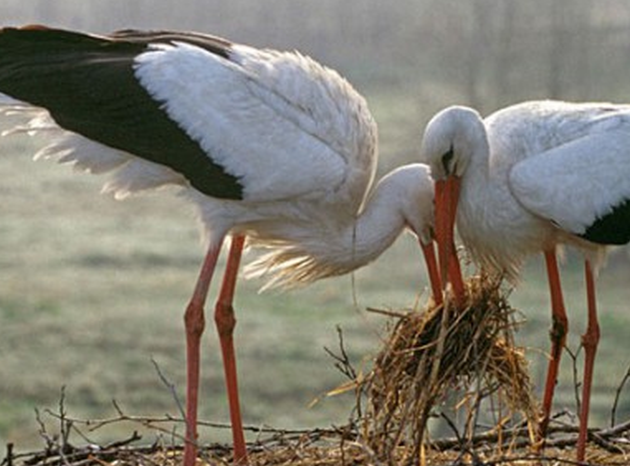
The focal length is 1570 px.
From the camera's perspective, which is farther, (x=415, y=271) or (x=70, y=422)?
(x=415, y=271)

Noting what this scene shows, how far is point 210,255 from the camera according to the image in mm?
4306

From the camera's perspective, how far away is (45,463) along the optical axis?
402cm

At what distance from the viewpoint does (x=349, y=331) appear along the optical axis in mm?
15071

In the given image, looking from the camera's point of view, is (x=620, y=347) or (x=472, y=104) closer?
(x=620, y=347)

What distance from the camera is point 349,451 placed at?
4.32 m

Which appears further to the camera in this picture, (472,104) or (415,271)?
(472,104)

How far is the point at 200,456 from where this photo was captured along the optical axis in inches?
177

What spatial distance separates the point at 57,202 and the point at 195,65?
13571 mm

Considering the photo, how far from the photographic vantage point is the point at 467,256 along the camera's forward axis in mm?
4378

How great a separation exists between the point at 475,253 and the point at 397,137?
11.5 meters

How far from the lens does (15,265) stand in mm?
15622

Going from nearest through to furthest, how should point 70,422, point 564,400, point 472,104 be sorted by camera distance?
point 70,422
point 564,400
point 472,104

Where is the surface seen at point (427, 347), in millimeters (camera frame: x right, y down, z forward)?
(281, 288, 3931)

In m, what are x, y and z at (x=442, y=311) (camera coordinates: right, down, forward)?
(0.33, 0.20, 4.02)

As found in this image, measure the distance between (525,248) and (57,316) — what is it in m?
10.3

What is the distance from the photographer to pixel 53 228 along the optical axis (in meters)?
16.5

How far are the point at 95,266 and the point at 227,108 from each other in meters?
11.5

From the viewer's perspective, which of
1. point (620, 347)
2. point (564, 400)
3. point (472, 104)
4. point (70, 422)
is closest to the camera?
point (70, 422)

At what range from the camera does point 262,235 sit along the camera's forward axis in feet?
14.6

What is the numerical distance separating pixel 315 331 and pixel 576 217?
9.63 metres

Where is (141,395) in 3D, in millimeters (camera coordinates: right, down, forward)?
(-1337, 1255, 12159)

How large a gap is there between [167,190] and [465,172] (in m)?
0.88
